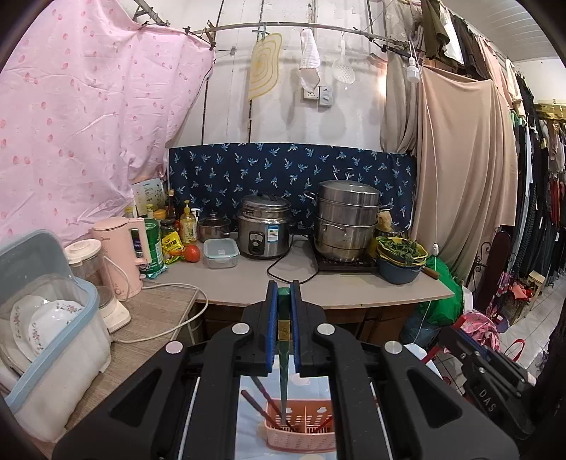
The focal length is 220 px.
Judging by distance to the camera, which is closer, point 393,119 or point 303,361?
point 303,361

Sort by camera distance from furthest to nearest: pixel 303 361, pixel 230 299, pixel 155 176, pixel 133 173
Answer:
pixel 155 176, pixel 133 173, pixel 230 299, pixel 303 361

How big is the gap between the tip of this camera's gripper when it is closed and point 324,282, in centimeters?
74.5

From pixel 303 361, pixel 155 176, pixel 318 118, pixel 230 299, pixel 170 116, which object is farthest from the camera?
pixel 318 118

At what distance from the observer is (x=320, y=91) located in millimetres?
1067

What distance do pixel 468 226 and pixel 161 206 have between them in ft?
6.10

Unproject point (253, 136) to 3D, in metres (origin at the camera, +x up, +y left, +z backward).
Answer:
(0.540, 0.175, -1.169)

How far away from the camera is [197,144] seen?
1161 mm

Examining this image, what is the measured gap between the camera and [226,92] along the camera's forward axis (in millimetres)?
1074

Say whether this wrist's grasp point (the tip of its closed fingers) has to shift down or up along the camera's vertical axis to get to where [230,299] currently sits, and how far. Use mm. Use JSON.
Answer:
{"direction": "down", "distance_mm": 200}

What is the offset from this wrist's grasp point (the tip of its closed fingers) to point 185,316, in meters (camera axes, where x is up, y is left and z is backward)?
(-0.214, 0.282, -0.412)

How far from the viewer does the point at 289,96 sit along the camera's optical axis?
1102 mm

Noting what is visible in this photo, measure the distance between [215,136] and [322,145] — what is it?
2.069 feet

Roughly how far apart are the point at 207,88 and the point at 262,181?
69.3cm

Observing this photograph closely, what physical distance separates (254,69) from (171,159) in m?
0.68

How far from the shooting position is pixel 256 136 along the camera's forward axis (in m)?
1.17

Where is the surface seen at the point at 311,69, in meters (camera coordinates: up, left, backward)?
(0.761, -0.130, -0.829)

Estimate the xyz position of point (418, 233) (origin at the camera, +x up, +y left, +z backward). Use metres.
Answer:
(-0.024, -0.797, -1.112)

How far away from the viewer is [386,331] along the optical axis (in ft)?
3.02

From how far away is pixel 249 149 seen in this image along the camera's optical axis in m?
1.09

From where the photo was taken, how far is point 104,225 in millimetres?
488

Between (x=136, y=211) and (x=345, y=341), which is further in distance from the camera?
(x=136, y=211)

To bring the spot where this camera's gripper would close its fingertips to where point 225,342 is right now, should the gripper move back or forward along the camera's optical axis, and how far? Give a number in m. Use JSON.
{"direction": "back", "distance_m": 0.063}

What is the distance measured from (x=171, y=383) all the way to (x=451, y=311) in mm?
1263

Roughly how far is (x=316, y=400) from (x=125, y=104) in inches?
45.10

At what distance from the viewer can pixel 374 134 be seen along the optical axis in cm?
119.3

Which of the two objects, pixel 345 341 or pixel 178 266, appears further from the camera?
pixel 178 266
